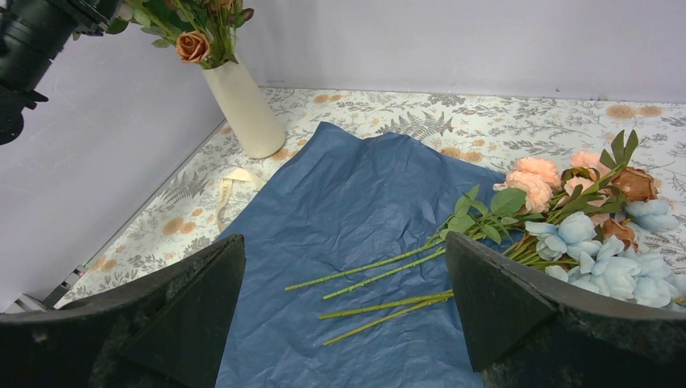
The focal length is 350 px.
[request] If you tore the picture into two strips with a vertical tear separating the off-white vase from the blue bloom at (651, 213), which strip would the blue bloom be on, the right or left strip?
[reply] right
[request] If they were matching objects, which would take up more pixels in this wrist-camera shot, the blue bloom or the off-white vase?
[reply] the blue bloom
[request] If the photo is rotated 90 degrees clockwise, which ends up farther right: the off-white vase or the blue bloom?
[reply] the off-white vase
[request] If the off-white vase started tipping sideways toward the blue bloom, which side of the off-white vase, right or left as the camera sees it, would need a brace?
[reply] right
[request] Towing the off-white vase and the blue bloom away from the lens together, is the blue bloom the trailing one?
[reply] yes
